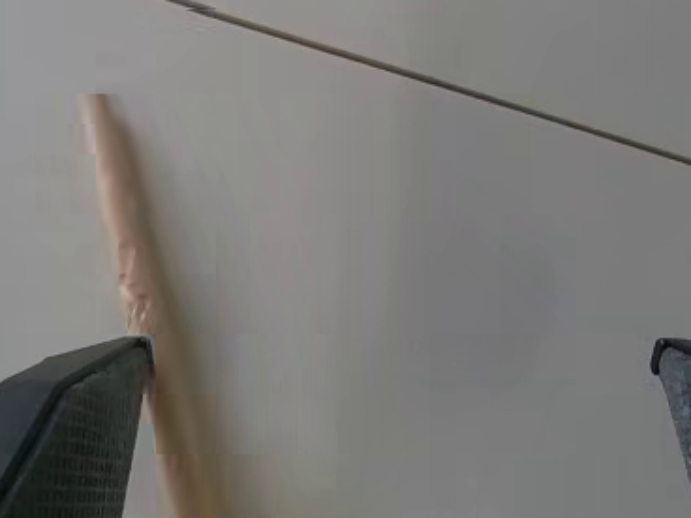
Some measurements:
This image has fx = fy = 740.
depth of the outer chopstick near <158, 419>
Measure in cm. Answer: 11.3 cm
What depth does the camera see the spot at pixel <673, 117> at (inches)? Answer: 5.6 in
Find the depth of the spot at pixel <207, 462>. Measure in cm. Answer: 11.2 cm
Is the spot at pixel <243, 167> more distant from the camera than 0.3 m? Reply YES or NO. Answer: NO
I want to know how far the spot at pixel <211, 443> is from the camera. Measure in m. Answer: 0.113 m
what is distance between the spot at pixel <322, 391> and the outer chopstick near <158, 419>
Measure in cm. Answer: 2.6 cm
